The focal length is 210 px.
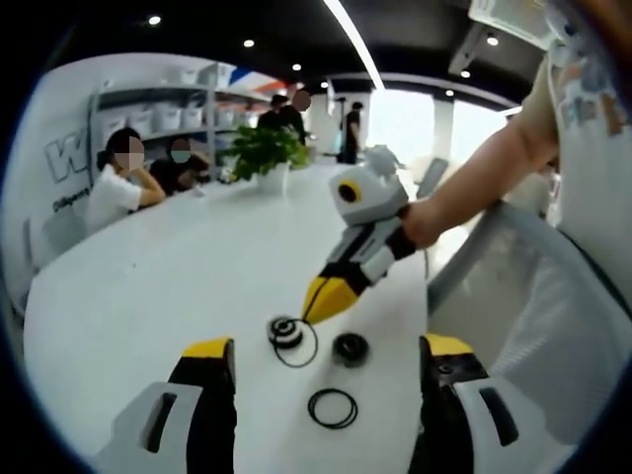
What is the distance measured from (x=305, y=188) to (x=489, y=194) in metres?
0.812

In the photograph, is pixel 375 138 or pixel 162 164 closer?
pixel 162 164

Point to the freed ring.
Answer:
(311, 407)

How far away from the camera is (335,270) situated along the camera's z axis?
0.212 metres

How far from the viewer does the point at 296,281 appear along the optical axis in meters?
0.343

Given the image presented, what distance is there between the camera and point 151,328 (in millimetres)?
216

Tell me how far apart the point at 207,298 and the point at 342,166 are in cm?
163.8

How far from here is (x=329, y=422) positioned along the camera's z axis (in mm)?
145

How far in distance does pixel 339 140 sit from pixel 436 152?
11.644 ft

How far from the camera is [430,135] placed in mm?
4115

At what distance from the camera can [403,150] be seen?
448.8 centimetres

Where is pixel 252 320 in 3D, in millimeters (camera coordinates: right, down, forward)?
(-96, 106, 262)

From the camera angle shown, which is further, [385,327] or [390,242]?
[385,327]

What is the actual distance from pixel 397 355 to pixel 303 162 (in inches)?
31.57

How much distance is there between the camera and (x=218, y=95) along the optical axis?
77.38 inches

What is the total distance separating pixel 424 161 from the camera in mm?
4415

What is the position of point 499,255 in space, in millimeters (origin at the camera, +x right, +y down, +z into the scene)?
(246, 17, 216)

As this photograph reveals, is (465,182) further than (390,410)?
Yes
